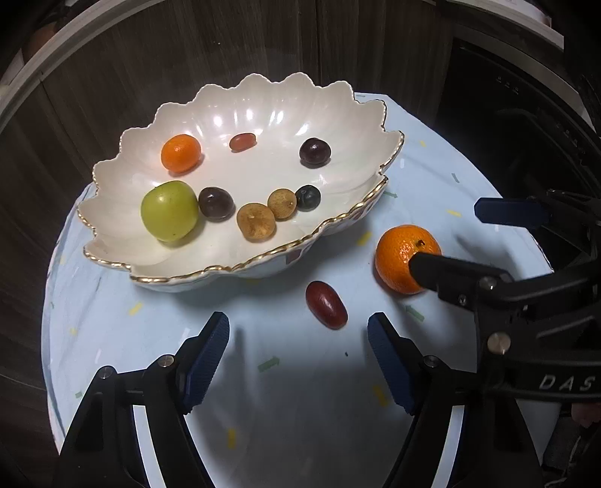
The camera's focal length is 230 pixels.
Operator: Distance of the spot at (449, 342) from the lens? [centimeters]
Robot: about 12.4 cm
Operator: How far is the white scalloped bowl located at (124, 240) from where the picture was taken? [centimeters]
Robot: about 14.5 cm
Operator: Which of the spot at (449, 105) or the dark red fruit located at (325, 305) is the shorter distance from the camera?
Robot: the dark red fruit located at (325, 305)
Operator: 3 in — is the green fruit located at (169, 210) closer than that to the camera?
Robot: no
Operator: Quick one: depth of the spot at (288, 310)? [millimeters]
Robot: about 148 mm
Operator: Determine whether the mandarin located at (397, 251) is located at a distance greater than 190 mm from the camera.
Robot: no
